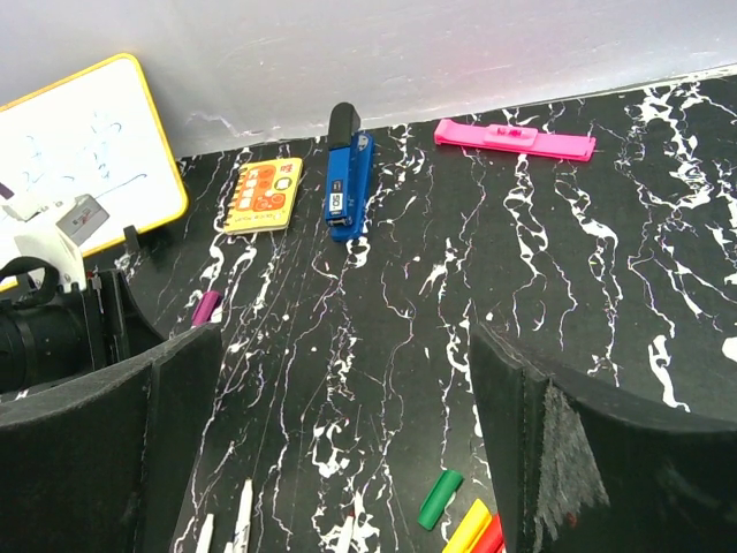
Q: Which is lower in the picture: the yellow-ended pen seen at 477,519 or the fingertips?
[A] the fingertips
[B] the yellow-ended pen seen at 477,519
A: [B]
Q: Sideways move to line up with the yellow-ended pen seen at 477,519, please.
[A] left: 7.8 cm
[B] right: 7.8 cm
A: [B]
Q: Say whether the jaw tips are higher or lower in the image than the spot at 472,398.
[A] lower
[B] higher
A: [B]
